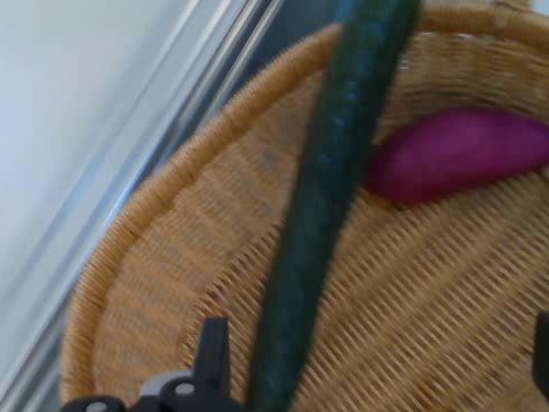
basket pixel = 116,274
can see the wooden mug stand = No.
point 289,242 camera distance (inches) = 15
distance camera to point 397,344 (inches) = 16
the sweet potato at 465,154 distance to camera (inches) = 15
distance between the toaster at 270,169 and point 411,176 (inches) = Not found.
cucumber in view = Yes.
